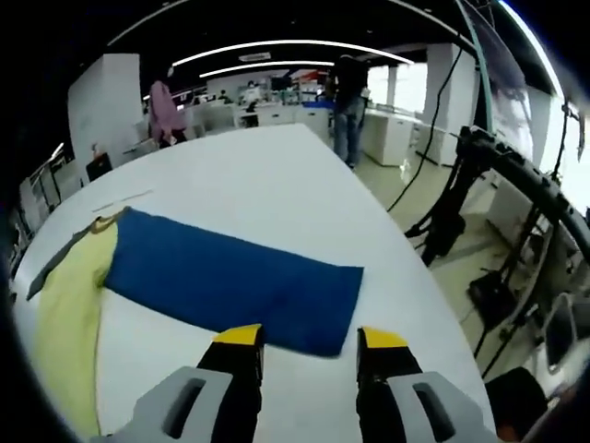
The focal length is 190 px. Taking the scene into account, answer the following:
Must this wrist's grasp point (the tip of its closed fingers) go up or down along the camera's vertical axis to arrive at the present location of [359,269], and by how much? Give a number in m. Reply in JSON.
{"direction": "up", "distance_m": 0.023}

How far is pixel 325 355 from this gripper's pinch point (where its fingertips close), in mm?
38

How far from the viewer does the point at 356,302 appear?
16.7 cm

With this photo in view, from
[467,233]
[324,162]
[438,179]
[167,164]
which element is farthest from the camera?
[438,179]

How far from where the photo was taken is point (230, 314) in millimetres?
155

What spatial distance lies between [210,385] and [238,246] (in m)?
0.177

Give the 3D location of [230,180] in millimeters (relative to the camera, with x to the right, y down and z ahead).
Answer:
(-142, -109, 342)

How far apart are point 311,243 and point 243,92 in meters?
5.547

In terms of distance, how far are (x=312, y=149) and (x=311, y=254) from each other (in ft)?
1.122

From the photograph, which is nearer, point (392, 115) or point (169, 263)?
point (169, 263)

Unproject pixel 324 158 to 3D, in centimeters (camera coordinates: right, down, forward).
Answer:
(4.2, -17.6, 40.9)

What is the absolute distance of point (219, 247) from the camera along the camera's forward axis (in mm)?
212

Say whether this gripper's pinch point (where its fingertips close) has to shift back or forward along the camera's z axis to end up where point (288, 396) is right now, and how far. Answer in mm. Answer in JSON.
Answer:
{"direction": "back", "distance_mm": 19}

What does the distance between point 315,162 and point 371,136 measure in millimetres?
2600

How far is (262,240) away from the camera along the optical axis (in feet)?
0.740

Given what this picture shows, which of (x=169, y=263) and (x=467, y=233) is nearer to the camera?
(x=169, y=263)

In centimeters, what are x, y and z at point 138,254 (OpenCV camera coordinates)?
(-23.0, 2.3, 19.8)

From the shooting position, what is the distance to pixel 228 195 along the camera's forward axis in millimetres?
302

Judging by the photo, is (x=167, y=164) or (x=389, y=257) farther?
(x=167, y=164)

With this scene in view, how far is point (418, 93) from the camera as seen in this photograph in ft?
9.006

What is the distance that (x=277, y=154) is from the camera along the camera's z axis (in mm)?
431

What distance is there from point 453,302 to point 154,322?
1.432m

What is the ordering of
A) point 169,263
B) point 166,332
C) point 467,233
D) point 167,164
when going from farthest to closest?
point 467,233 > point 167,164 > point 169,263 > point 166,332

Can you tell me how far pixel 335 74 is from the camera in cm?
156.1

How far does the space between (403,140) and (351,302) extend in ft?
9.386

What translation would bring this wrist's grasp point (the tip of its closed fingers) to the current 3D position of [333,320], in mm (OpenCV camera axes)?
(12, 15, 26)

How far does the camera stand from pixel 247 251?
0.681 ft
